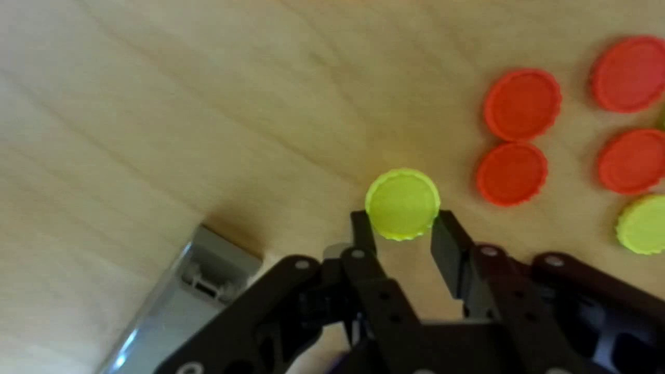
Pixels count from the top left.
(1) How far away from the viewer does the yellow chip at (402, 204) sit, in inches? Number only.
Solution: 6
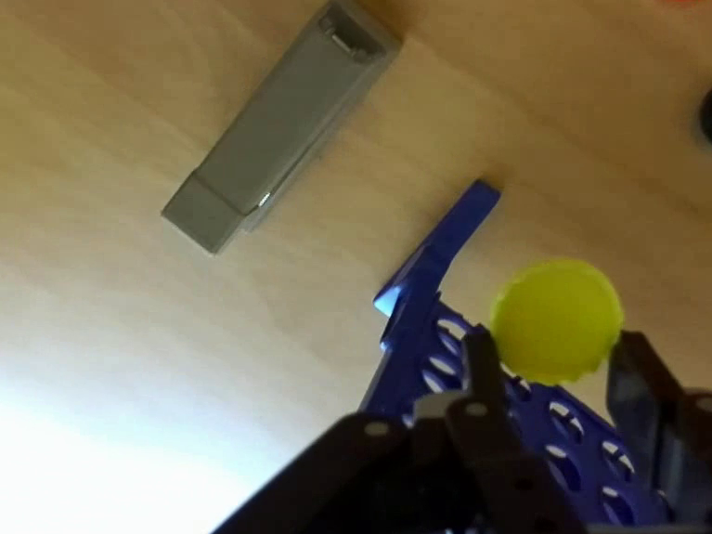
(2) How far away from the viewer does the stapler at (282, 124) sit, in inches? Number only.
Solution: 13
